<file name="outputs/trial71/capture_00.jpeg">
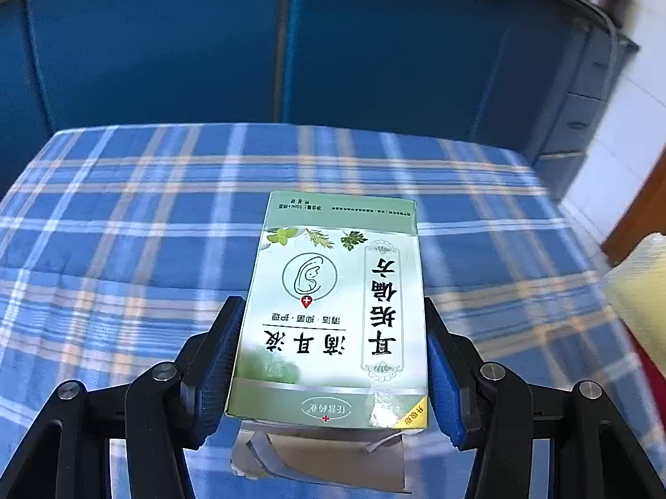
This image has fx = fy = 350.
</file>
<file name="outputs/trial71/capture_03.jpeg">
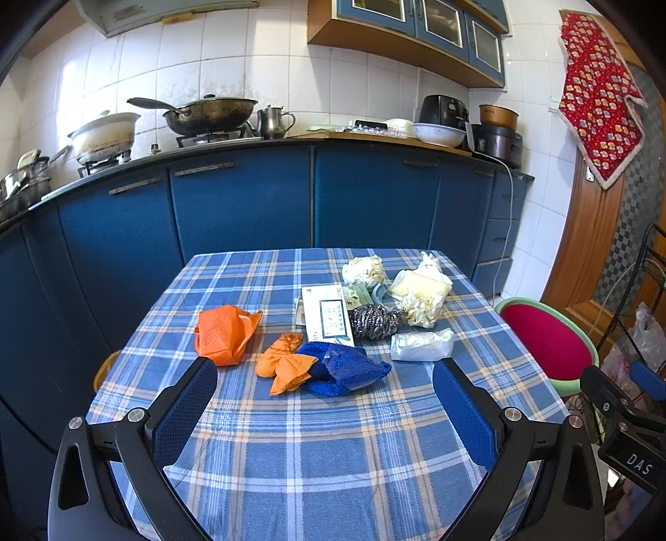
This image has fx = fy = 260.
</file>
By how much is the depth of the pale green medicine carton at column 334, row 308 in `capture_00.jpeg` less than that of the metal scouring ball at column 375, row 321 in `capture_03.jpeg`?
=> 19 cm
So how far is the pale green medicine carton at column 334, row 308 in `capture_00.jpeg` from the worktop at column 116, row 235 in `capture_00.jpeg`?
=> around 20 cm
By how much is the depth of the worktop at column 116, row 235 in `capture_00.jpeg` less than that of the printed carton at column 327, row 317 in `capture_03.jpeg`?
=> 7 cm
